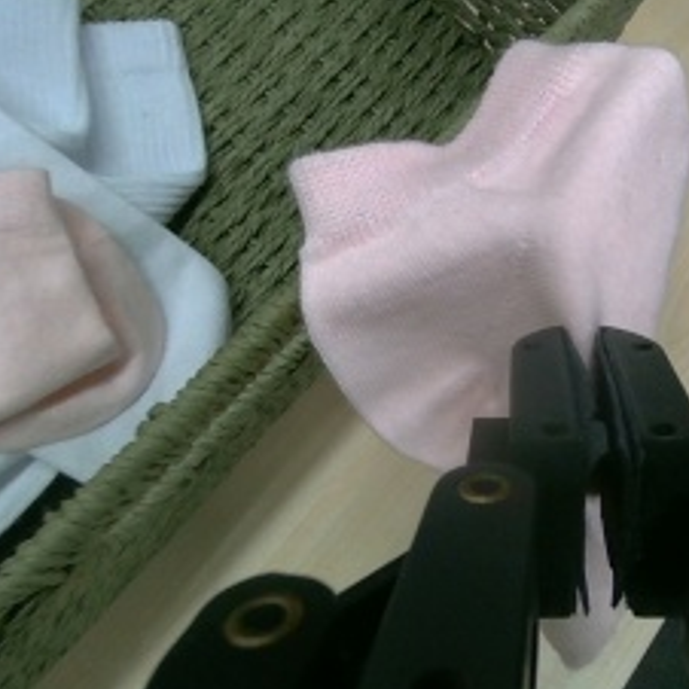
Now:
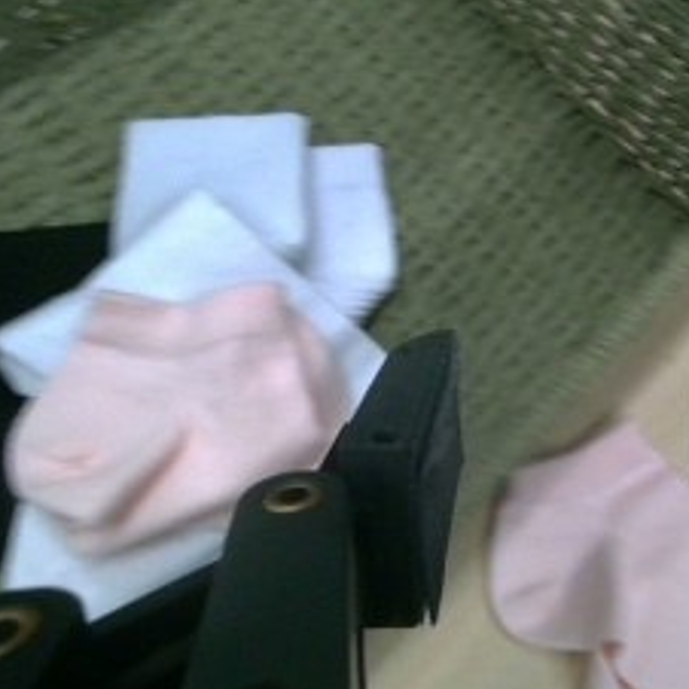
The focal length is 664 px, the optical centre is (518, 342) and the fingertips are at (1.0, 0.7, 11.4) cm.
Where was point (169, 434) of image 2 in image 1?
out of view
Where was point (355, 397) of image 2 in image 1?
[170, 303]
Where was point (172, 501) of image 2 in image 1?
out of view
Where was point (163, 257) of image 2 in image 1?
out of view
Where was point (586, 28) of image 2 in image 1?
out of view
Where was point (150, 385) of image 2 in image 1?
out of view
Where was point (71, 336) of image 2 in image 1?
out of view
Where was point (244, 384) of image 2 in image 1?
[4, 285]
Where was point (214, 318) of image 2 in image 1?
out of view
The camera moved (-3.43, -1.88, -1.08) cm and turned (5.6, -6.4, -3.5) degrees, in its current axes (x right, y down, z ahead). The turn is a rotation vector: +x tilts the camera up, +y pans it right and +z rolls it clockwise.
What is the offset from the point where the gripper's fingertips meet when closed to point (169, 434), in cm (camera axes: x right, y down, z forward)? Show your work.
In image 1: out of view, so can't triangulate
Depth by eye ≈ 20.5 cm
Right of the camera = (x - centre x) · depth / focal length = (169 - 518) · 20.5 / 664 = -10.8 cm
Down from the camera = (y - centre y) · depth / focal length = (434 - 342) · 20.5 / 664 = 2.8 cm
Offset = (right, down, depth) - fingertips = (-10.8, 2.8, 20.5) - (1.0, 0.7, 11.4) = (-11.8, 2.1, 9.1) cm
If I closed now, would that point be between the fingertips? no
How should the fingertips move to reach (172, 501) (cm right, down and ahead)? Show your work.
In image 1: out of view, so can't triangulate
Depth by eye ≈ 20.2 cm
Right of the camera = (x - centre x) · depth / focal length = (172 - 518) · 20.2 / 664 = -10.5 cm
Down from the camera = (y - centre y) · depth / focal length = (501 - 342) · 20.2 / 664 = 4.8 cm
Offset = (right, down, depth) - fingertips = (-10.5, 4.8, 20.2) - (1.0, 0.7, 11.4) = (-11.5, 4.1, 8.8) cm
If I closed now, would that point be between the fingertips? no
